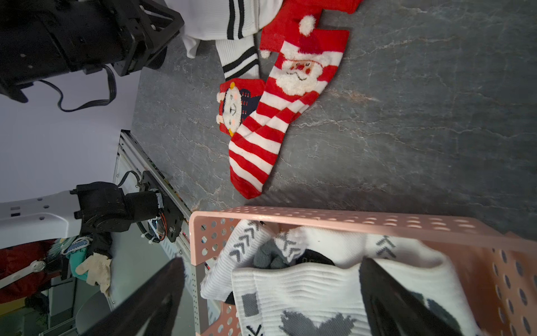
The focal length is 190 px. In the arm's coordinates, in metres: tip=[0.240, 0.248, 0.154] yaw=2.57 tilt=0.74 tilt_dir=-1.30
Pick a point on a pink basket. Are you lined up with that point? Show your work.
Pink basket: at (493, 259)
Where the gripper would land if it went straight down: (326, 225)
Offset right in the image ≈ 0.110 m
Offset up in the image ≈ -0.015 m
Image right, in the arm's axes = (cos(yaw), sin(yaw)) = (cos(2.57), sin(2.57)) = (-0.841, 0.541)
Image up, in the arm's axes = (-sin(yaw), cos(yaw)) = (-0.541, -0.841)
Move = offset right * image right + offset up * image up = 0.110 * (-0.841, 0.541) + (-0.015) * (-0.541, -0.841) = (-0.084, 0.072) m
Target = tip + move = (0.240, 0.248) + (-0.084, 0.072) = (0.156, 0.320) m
Distance to move = sqrt((-0.084)^2 + 0.072^2) = 0.111 m
Lined up (within 0.02 m)? 0.111 >= 0.02, so no
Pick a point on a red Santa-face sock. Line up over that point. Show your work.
Red Santa-face sock: at (304, 69)
Where the gripper would land if it went straight down: (326, 225)
Offset right in the image ≈ -0.040 m
Offset up in the image ≈ 0.155 m
Image right, in the arm's axes = (cos(yaw), sin(yaw)) = (cos(2.57), sin(2.57)) = (-0.841, 0.541)
Image up, in the arm's axes = (-sin(yaw), cos(yaw)) = (-0.541, -0.841)
Move = offset right * image right + offset up * image up = -0.040 * (-0.841, 0.541) + 0.155 * (-0.541, -0.841) = (-0.050, -0.152) m
Target = tip + move = (0.240, 0.248) + (-0.050, -0.152) = (0.190, 0.096) m
Distance to move = sqrt((-0.050)^2 + (-0.152)^2) = 0.160 m
Lined up to begin with (within 0.02 m)? 0.160 >= 0.02, so no
